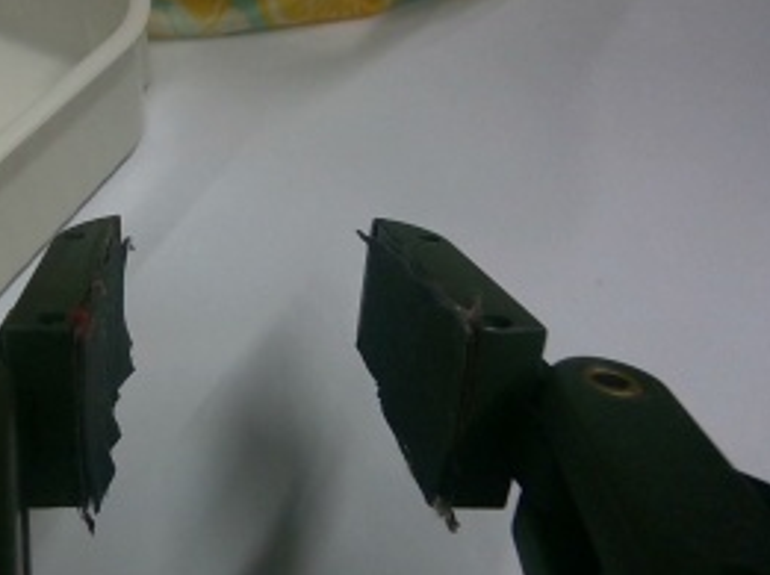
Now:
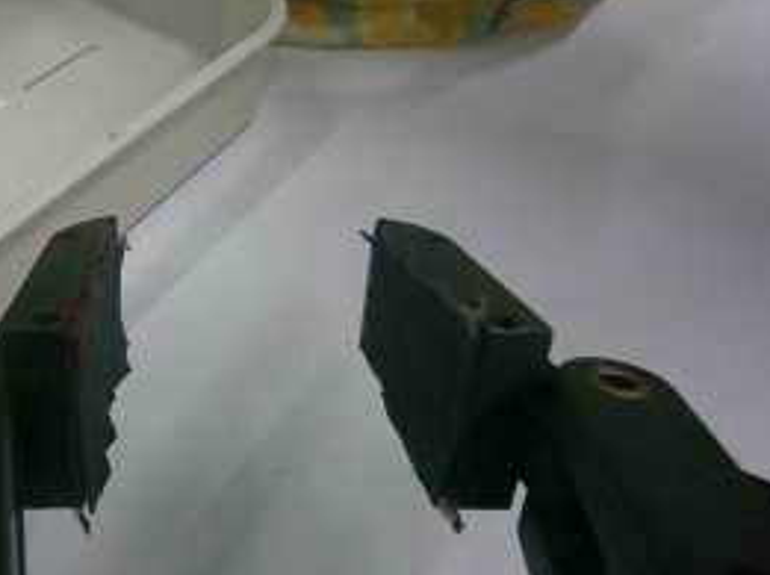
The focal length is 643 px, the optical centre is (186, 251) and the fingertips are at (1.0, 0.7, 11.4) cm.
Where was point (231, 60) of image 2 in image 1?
[94, 68]
